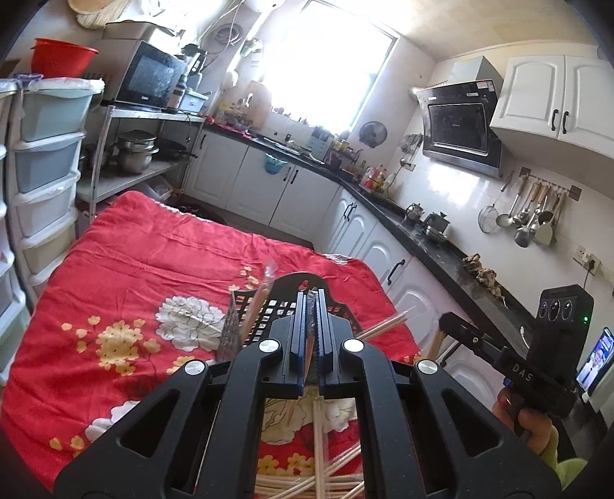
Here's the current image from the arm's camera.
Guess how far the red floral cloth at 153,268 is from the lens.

Roughly 36.3 cm from the viewpoint.

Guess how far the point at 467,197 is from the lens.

Roughly 126.3 cm from the viewpoint.

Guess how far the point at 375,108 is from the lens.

Roughly 215.9 cm from the viewpoint.

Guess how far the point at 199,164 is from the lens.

Roughly 172.0 cm from the viewpoint.

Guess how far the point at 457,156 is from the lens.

Roughly 132.2 cm from the viewpoint.

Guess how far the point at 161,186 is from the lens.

Roughly 133.6 cm from the viewpoint.

